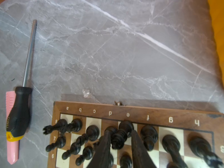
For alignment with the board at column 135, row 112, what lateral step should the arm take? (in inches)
0.8 in right
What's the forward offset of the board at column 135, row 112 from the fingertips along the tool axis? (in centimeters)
3.2 cm
